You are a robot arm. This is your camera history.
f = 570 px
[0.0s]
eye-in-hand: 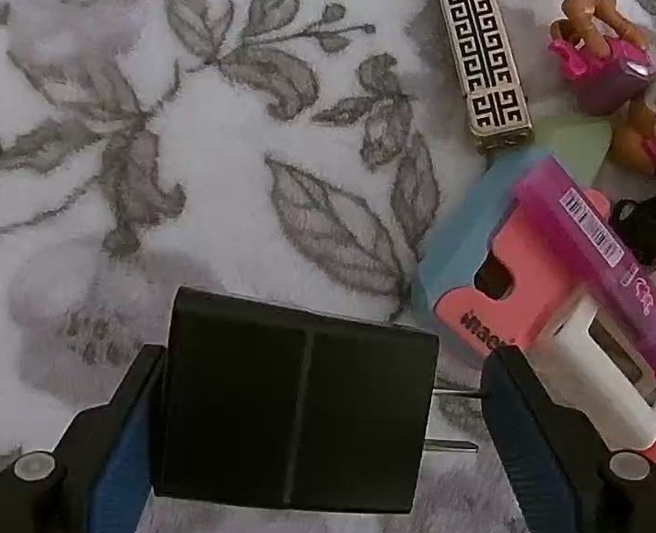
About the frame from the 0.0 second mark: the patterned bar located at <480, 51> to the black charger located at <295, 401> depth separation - 7.0 cm
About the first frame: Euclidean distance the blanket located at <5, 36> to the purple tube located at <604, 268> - 22.2 cm
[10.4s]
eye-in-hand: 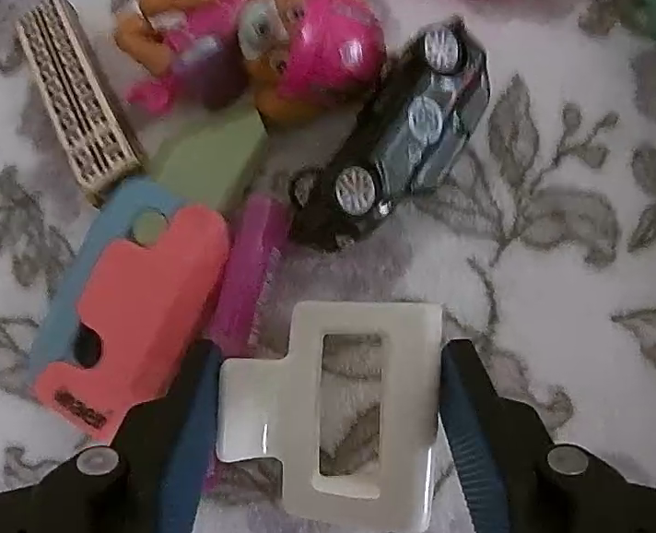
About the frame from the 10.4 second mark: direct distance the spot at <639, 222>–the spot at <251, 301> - 11.7 cm
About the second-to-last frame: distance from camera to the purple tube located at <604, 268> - 15.3 cm
